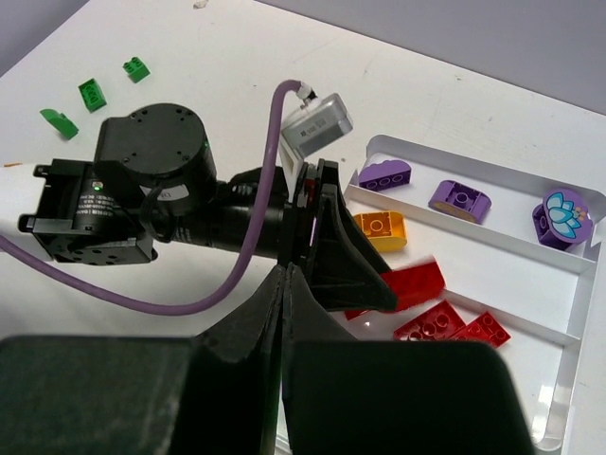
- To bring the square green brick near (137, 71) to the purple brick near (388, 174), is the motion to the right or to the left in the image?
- Right
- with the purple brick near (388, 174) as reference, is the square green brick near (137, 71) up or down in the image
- Up
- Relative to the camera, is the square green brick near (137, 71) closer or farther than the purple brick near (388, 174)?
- Farther
